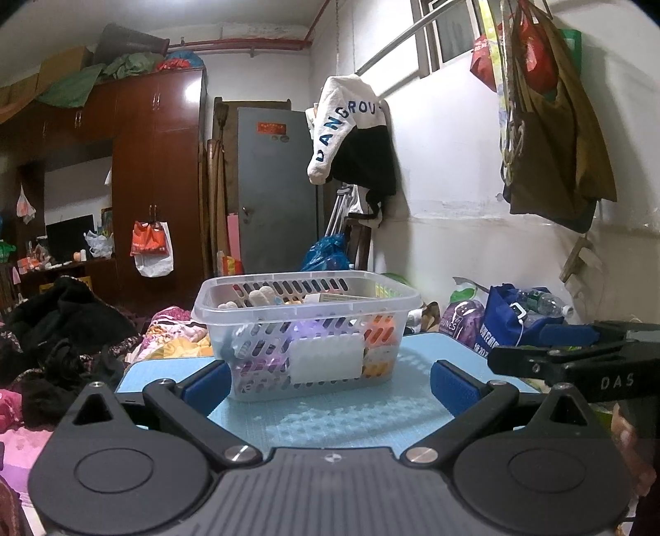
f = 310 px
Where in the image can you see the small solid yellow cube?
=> I'd need a view that shows the small solid yellow cube, and this one doesn't.
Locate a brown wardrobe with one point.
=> x=156, y=177
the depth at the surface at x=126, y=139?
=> It's 6.1 ft away.
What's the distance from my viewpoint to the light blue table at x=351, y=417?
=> It's about 1.1 ft away.
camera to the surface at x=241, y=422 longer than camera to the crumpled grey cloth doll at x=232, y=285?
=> I can't spot any crumpled grey cloth doll.
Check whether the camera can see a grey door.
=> yes
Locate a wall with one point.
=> x=450, y=144
